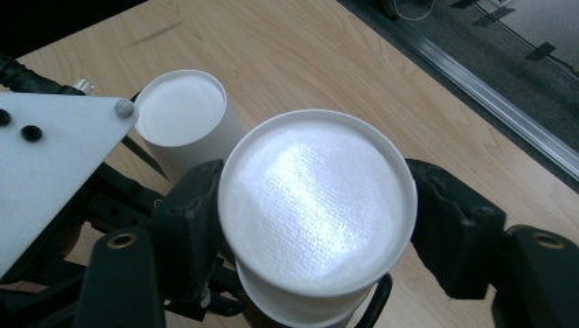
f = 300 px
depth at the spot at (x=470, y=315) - 10 inches
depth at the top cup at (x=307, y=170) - 3 inches
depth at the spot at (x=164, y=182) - 12 inches
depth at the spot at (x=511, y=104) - 43 inches
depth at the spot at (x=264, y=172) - 3 inches
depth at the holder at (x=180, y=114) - 7 inches
